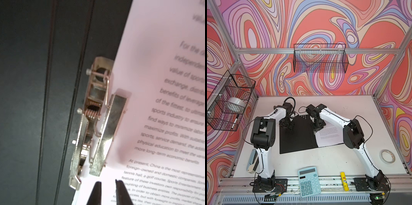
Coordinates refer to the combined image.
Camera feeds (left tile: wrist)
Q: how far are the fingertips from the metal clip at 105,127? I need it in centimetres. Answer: 4.1 cm.
